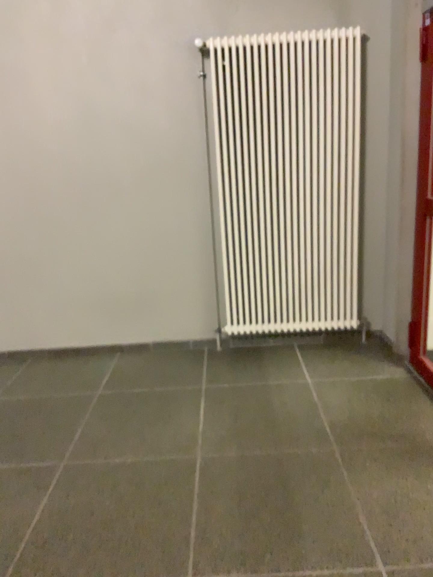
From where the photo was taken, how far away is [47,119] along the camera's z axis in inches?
131

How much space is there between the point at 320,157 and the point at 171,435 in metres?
2.00

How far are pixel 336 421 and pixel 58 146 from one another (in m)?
2.54

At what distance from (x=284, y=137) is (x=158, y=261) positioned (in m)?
1.24

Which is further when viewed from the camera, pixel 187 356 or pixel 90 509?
pixel 187 356

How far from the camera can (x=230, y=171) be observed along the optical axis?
3303 mm

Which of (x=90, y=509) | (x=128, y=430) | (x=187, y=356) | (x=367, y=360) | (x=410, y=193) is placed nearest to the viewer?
(x=90, y=509)

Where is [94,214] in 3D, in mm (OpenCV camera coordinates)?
(-868, -489, 3490)

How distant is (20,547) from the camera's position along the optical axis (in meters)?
1.87

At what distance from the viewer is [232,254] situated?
346cm

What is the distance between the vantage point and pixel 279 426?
103 inches

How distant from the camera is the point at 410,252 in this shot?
291cm

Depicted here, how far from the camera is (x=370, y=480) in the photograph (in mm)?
2127

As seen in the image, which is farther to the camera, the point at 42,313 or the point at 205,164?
the point at 42,313

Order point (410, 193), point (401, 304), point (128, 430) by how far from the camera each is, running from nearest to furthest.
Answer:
point (128, 430), point (410, 193), point (401, 304)

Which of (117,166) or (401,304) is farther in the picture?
(117,166)

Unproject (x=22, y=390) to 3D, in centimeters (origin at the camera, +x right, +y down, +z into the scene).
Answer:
(-128, 71, 322)

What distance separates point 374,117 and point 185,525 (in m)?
2.71

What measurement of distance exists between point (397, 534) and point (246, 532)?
1.86 ft

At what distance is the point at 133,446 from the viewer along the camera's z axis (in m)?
2.50

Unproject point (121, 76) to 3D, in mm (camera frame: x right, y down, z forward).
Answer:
(-623, -1367, 3229)

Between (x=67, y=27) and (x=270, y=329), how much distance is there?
8.13 feet

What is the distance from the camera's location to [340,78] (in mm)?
3113
